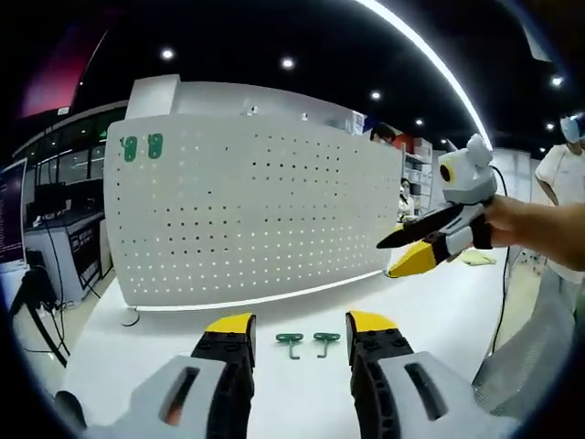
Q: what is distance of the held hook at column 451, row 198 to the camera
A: This photo doesn't show any held hook.
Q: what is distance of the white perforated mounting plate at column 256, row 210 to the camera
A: roughly 0.345 meters
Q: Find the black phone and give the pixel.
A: I can't answer that: there isn't a black phone in the photo.
